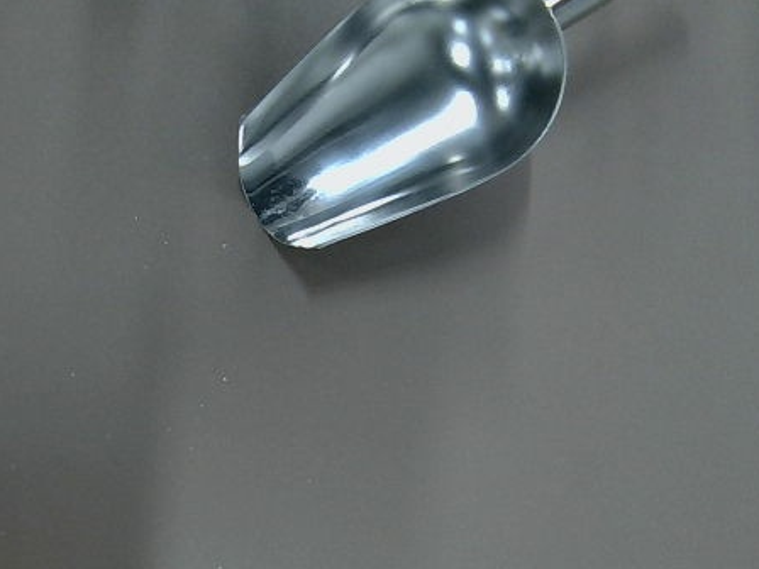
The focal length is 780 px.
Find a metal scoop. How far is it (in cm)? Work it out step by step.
Position in the image: (409, 112)
Edges: (240, 168), (563, 29)
Size in the image = sqrt((563 - 240)^2 + (168 - 29)^2) = 352 px
Actual size: about 14.9 cm
Depth = focal length * actual size / size in the image = 780 * 14.9 / 352 = 33.0 cm
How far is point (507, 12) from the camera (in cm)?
33.7
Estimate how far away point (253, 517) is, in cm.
36.2
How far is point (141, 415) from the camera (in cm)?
36.4
